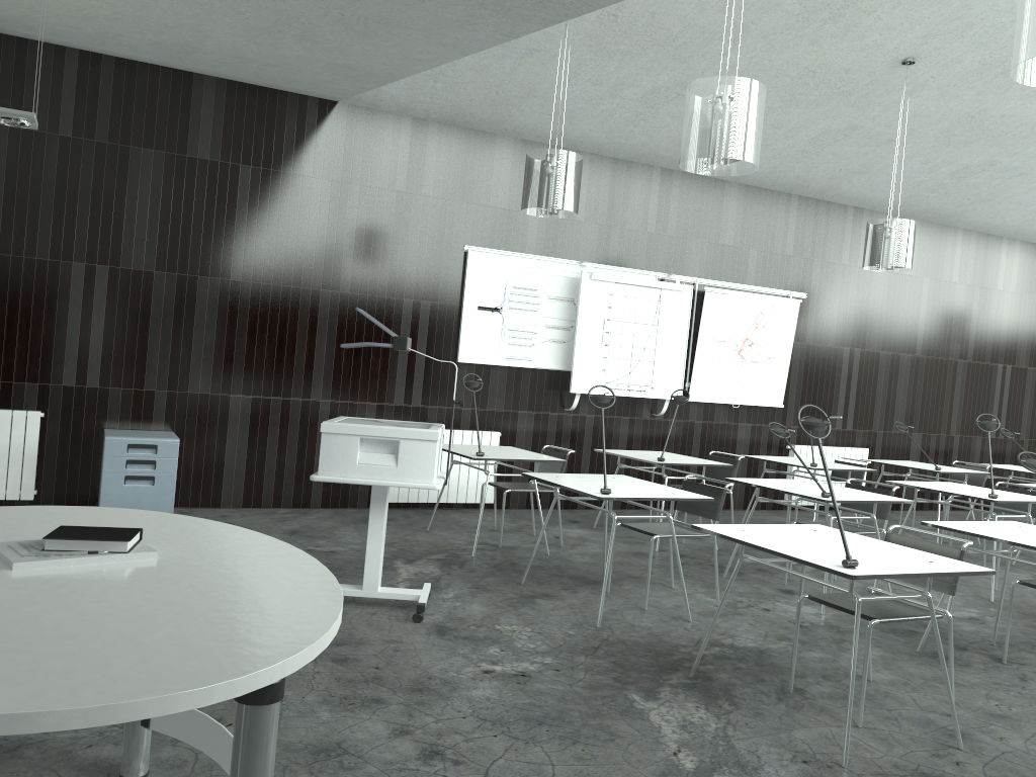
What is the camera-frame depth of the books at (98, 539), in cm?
206.7
